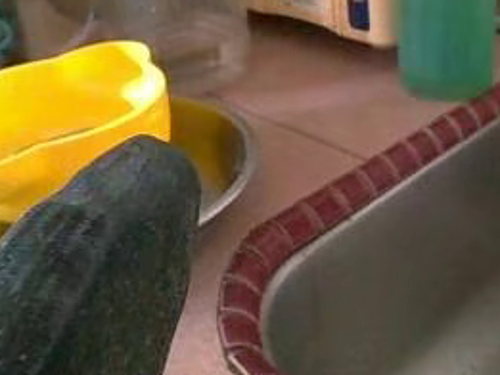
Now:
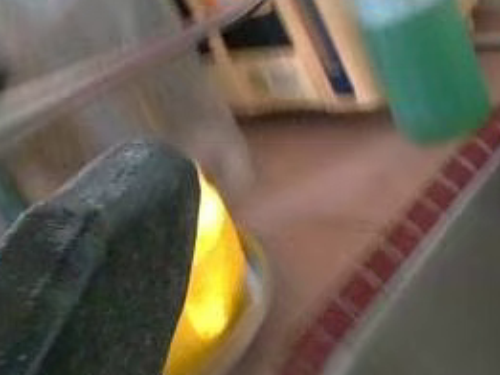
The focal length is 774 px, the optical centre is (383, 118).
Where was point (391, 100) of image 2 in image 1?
[402, 45]
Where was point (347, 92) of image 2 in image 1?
[362, 22]
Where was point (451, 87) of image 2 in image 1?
[463, 50]
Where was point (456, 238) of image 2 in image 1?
[424, 189]
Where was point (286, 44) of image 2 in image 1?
out of view
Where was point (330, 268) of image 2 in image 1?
[303, 177]
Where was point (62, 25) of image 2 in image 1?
out of view
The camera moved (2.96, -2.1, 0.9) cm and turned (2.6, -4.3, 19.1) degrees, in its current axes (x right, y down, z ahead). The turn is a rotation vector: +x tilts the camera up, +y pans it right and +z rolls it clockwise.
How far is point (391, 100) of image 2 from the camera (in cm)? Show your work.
Match in image 1: (402, 45)
Lens distortion: small
With the camera's turn undone = (402, 45) rotated by (-2.6, 4.3, -19.1) degrees = (440, 68)
Disparity in x = 440 - 391 = 49 px
Pixels from centre = 440 - 383 = 57 px
Depth = (focal length · move right - pixels from centre · move ahead) / disparity = (774 · 2.96 - 57 · 0.9) / 49 = (2291.04 - 51.3) / 49 = 2239.74 / 49 = 45.7 cm
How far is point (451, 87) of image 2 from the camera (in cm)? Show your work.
Match in image 1: (463, 50)
Lens distortion: small
With the camera's turn undone = (463, 50) rotated by (-2.6, 4.3, -19.1) degrees = (500, 52)
Disparity in x = 500 - 451 = 49 px
Pixels from centre = 500 - 383 = 117 px
Depth = (focal length · move right - pixels from centre · move ahead) / disparity = (774 · 2.96 - 117 · 0.9) / 49 = (2291.04 - 105.3) / 49 = 2185.74 / 49 = 44.6 cm
